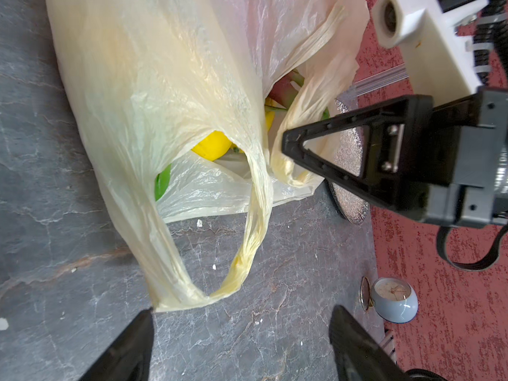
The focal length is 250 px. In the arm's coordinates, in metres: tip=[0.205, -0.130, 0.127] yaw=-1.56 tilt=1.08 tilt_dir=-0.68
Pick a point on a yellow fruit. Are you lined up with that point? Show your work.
Yellow fruit: pixel (216, 149)
Spot straight below the gripper: (106, 291)
Offset right in the image ≈ 0.061 m
Offset up in the image ≈ 0.104 m
Image right, in the arm's axes = (cos(yaw), sin(yaw)) = (cos(-1.56), sin(-1.56)) = (0.011, -1.000)
Image up, in the arm's axes = (-sin(yaw), cos(yaw)) = (1.000, 0.011)
Move = offset right × image right + offset up × image up = 0.061 × (0.011, -1.000) + 0.104 × (1.000, 0.011) = (0.105, -0.060) m
Target = tip + move = (0.205, -0.130) + (0.105, -0.060) = (0.310, -0.190) m
Length of the move = √(0.105² + (-0.060)²) = 0.121 m
Lined up (within 0.02 m)? 0.121 ≥ 0.02, so no
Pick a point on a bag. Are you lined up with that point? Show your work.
Bag: pixel (179, 37)
Spot straight below the gripper: (106, 291)
Offset right in the image ≈ -0.014 m (measured parallel to the ground, though from here the point appears right of the landing spot)
Offset up in the image ≈ 0.134 m
Image right, in the arm's axes = (cos(yaw), sin(yaw)) = (cos(-1.56), sin(-1.56)) = (0.011, -1.000)
Image up, in the arm's axes = (-sin(yaw), cos(yaw)) = (1.000, 0.011)
Move = offset right × image right + offset up × image up = -0.014 × (0.011, -1.000) + 0.134 × (1.000, 0.011) = (0.134, 0.015) m
Target = tip + move = (0.205, -0.130) + (0.134, 0.015) = (0.339, -0.115) m
Length of the move = √(0.134² + 0.015²) = 0.135 m
Lined up (within 0.02 m)? 0.135 ≥ 0.02, so no
